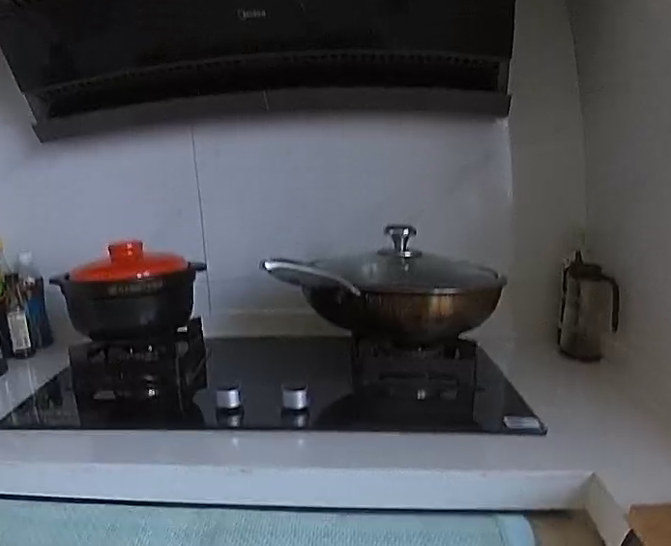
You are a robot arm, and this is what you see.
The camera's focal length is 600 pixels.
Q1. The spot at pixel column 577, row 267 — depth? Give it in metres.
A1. Looks like 1.054 metres.

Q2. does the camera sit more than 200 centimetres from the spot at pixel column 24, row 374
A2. nope

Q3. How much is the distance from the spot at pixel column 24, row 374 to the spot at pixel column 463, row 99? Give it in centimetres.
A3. They're about 93.4 centimetres apart.

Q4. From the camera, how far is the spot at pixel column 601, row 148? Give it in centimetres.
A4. I'd say 105.2 centimetres.

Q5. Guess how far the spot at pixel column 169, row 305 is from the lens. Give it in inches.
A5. I'd say 34.4 inches.

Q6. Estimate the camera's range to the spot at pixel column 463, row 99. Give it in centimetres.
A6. I'd say 104.3 centimetres.

